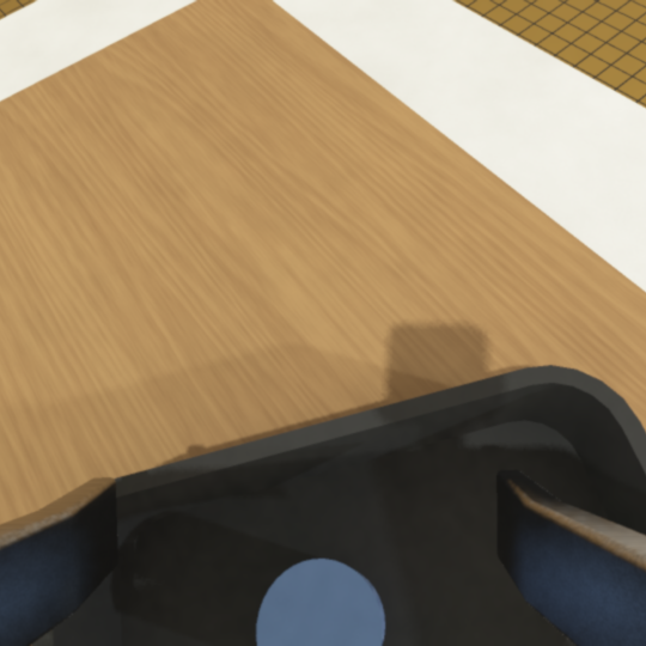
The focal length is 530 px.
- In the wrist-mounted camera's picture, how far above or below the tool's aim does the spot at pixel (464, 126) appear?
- up: 5.3 in
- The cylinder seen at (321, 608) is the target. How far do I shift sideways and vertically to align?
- right: 0.1 in; down: 0.9 in
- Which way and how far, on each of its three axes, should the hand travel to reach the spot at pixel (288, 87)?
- left: 0.7 in; up: 6.4 in; forward: 5.6 in
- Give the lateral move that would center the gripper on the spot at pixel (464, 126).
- right: 2.6 in
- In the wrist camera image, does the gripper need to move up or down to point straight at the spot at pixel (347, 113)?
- up
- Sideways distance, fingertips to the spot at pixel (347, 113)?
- right: 0.4 in
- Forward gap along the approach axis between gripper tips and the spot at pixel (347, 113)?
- 5.1 in
